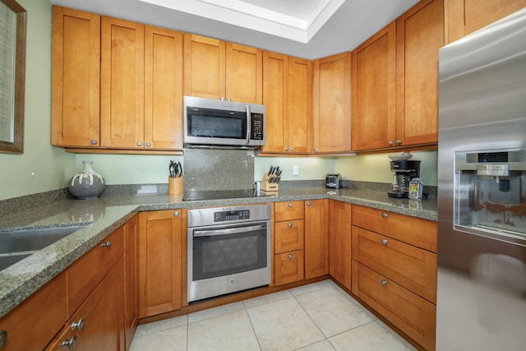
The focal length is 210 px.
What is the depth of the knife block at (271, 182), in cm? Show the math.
Edge pixels: (266, 173), (266, 191)
Physical span: about 19.6 cm
Span in pixels = 191 - 173 = 18 px
Distance = focal length * physical span / span in pixels = 210 * 19.6 / 18 = 228.7 cm
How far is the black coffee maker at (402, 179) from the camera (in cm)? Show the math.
Edge pixels: (404, 159), (404, 198)
Physical span: about 32.7 cm
Span in pixels = 198 - 159 = 39 px
Distance = focal length * physical span / span in pixels = 210 * 32.7 / 39 = 176.1 cm
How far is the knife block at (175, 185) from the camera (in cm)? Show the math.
Edge pixels: (175, 176), (175, 195)
Physical span: about 17.5 cm
Span in pixels = 195 - 176 = 19 px
Distance = focal length * physical span / span in pixels = 210 * 17.5 / 19 = 193.4 cm
